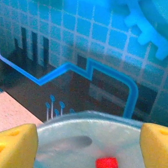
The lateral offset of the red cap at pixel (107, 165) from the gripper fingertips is 2.6 centimetres to the right.
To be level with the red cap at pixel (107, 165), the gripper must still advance 9.1 centimetres.
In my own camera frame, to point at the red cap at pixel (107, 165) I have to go down.
